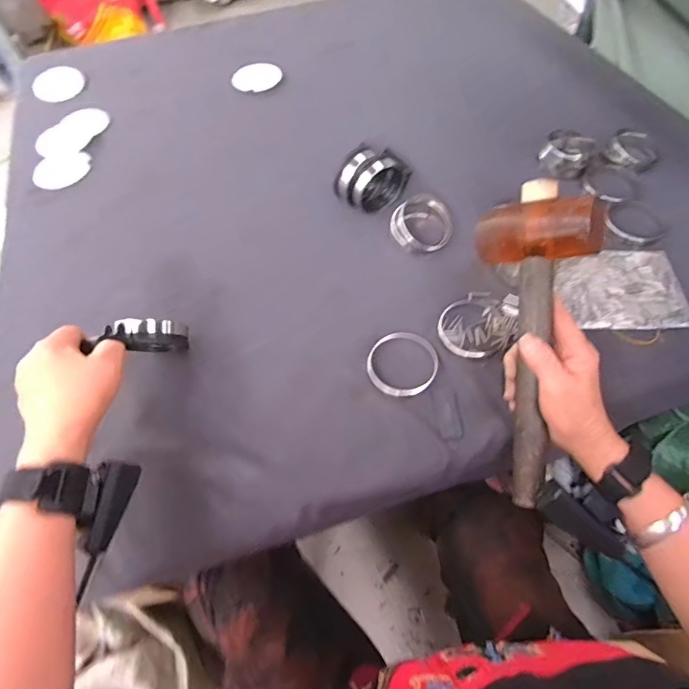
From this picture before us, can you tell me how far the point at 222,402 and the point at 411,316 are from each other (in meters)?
0.223

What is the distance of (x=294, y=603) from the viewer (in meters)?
0.469

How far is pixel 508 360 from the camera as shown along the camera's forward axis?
42.7cm

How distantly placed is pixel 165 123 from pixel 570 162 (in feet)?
2.002

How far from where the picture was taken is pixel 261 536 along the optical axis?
1.320ft

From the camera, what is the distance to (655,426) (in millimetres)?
626

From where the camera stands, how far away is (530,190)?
40.0 centimetres

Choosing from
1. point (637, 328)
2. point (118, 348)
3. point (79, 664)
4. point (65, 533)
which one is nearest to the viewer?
point (65, 533)

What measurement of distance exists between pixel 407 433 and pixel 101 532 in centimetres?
27.1

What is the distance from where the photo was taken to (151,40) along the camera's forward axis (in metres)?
0.851

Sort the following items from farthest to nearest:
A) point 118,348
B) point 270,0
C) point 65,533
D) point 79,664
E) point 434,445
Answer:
point 270,0 > point 79,664 > point 434,445 > point 118,348 > point 65,533

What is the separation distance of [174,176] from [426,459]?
545 mm

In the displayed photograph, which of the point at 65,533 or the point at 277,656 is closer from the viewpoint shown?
the point at 65,533

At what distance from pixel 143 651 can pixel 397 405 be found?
0.469 m

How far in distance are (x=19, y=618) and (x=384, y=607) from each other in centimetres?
64.7

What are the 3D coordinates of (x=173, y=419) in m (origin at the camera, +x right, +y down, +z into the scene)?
(-0.169, 0.074, 0.446)

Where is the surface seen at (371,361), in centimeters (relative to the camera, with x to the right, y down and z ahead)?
(2.8, 1.8, 47.2)

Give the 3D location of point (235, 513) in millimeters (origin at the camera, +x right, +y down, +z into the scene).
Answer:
(-98, 153, 407)

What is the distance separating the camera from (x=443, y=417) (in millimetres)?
440

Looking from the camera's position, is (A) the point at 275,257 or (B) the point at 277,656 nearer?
(B) the point at 277,656

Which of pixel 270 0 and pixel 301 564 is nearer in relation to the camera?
pixel 301 564

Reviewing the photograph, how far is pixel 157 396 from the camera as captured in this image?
45.7 cm

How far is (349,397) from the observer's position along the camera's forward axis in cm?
45.7
